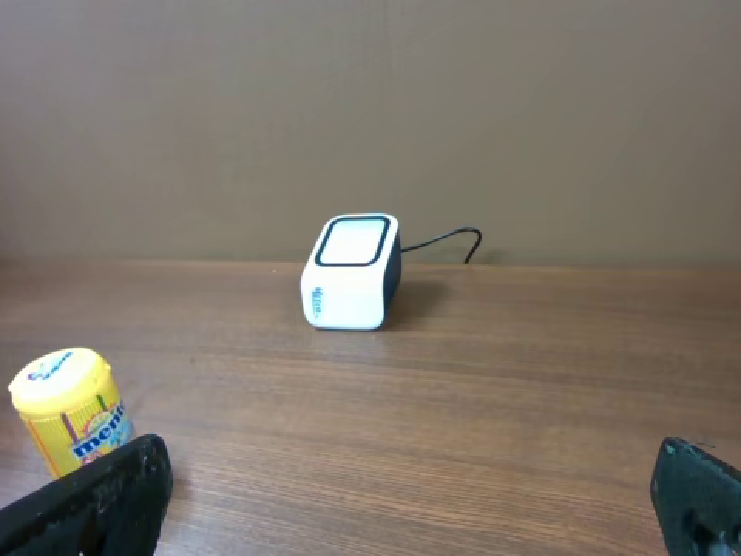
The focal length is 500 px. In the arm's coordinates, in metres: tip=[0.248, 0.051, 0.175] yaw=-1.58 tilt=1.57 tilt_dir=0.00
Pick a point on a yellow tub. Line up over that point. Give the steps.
Yellow tub: pixel (73, 410)
Going straight down, the gripper lands: below the picture
Gap right in the picture ≈ -0.233 m
Gap up in the picture ≈ 0.181 m
Picture right, in the arm's axes = (cos(yaw), sin(yaw)) = (cos(-1.58), sin(-1.58)) = (-0.009, -1.000)
Picture up, in the arm's axes = (-sin(yaw), cos(yaw)) = (1.000, -0.009)
Move = gap right × picture right + gap up × picture up = -0.233 × (-0.009, -1.000) + 0.181 × (1.000, -0.009) = (0.183, 0.231) m
Target = tip + move = (0.248, 0.051) + (0.183, 0.231) = (0.431, 0.282) m
Distance to move = √(0.183² + 0.231²) = 0.295 m
Already lined up (within 0.02 m)? 0.295 ≥ 0.02, so no
